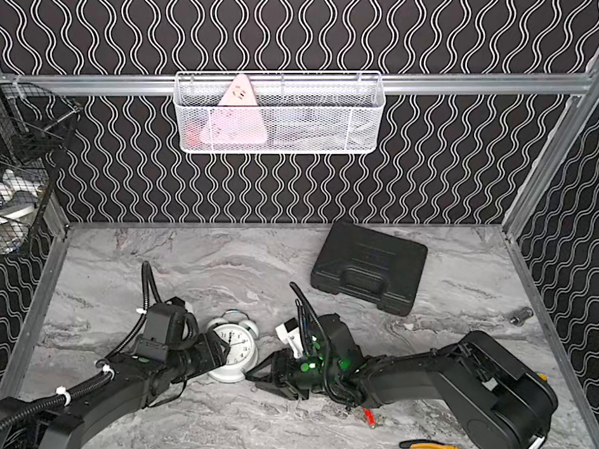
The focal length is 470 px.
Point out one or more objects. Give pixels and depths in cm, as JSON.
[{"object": "white wire mesh basket", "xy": [216, 112], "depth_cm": 91.5}, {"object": "black plastic tool case", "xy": [355, 261], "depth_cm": 108.4}, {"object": "white items in black basket", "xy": [13, 198], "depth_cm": 88.0}, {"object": "small metal socket", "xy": [528, 311], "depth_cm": 103.2}, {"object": "pink triangle card", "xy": [236, 119], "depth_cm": 91.5}]
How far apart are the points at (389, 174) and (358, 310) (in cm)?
34.6
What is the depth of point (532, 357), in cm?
99.9
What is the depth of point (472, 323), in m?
1.046
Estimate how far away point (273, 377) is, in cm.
84.3
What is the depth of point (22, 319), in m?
1.102
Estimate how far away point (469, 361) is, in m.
0.588
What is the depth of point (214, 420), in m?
0.909
